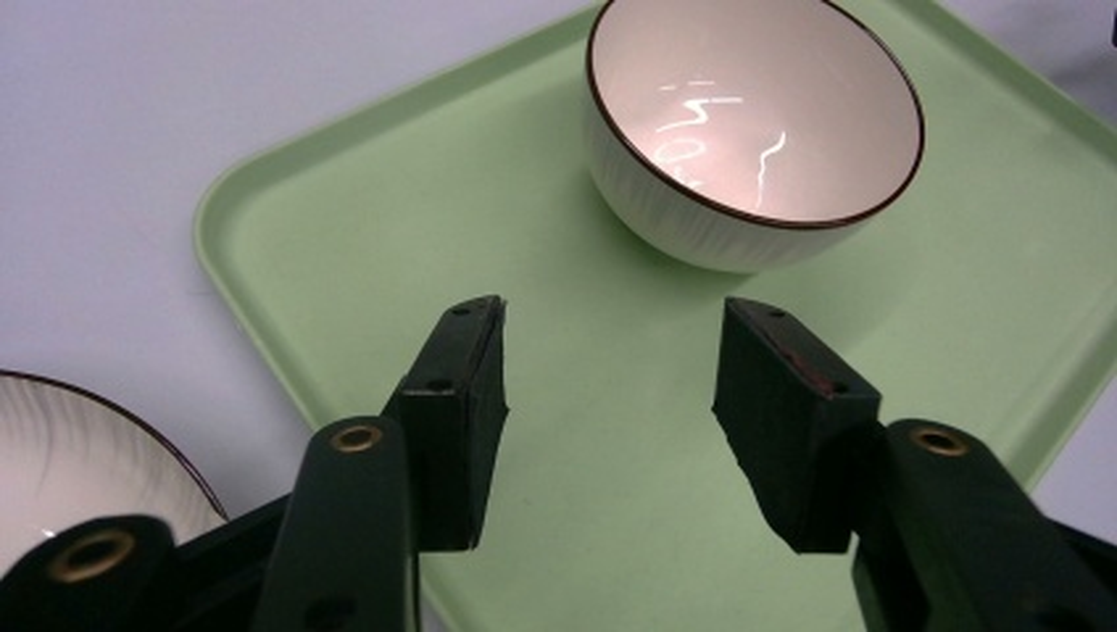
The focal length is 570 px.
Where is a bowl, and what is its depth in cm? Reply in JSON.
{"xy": [754, 117], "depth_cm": 23.2}
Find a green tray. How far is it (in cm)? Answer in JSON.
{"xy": [425, 206], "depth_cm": 22.5}
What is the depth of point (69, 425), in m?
0.15
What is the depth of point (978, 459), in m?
0.07
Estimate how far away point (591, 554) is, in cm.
17.8
